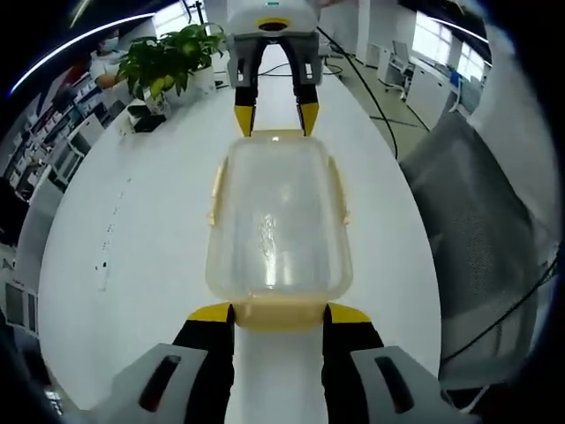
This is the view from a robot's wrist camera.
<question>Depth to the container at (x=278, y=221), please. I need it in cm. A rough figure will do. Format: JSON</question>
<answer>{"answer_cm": 21}</answer>
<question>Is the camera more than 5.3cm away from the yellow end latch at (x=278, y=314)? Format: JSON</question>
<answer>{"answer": true}</answer>
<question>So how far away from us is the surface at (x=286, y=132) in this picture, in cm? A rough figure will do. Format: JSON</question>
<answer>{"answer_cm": 20}</answer>
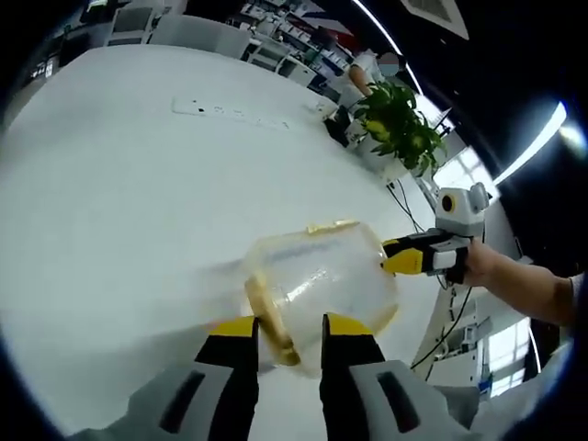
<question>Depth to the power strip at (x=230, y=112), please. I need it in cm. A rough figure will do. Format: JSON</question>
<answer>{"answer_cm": 32}</answer>
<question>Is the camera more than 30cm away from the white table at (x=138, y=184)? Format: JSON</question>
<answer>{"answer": false}</answer>
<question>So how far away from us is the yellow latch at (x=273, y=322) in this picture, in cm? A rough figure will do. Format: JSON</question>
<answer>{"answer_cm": 11}</answer>
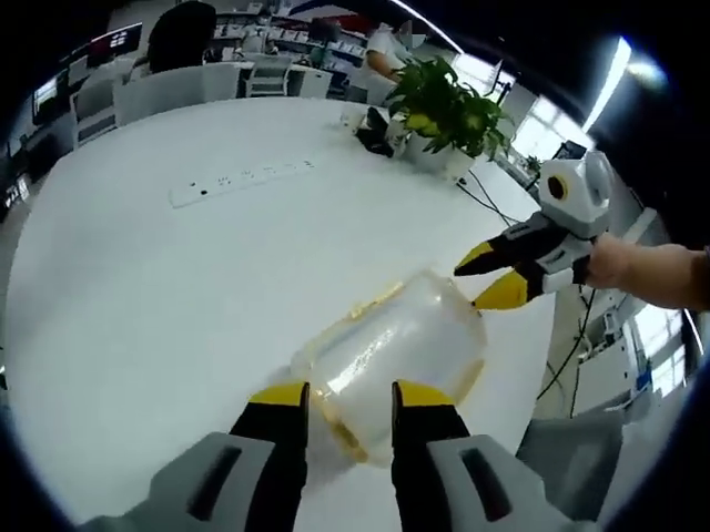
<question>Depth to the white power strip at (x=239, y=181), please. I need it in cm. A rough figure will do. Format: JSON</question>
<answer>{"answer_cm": 33}</answer>
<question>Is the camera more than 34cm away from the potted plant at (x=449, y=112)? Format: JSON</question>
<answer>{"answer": true}</answer>
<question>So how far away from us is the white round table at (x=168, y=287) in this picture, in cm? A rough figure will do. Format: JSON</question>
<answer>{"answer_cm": 20}</answer>
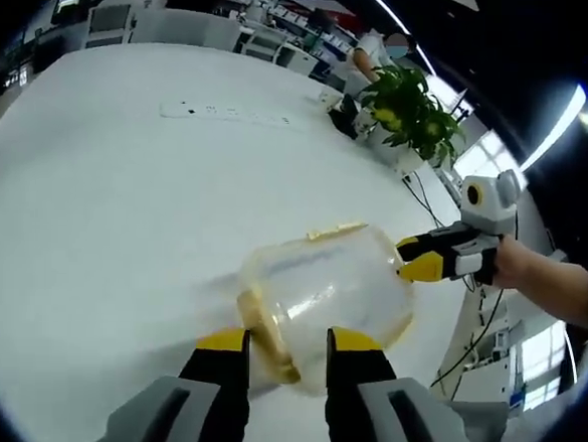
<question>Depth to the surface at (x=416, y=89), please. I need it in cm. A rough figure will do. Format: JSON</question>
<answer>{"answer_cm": 45}</answer>
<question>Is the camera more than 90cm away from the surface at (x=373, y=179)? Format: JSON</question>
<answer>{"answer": false}</answer>
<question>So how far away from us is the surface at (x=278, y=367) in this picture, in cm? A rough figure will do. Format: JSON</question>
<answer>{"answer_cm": 10}</answer>
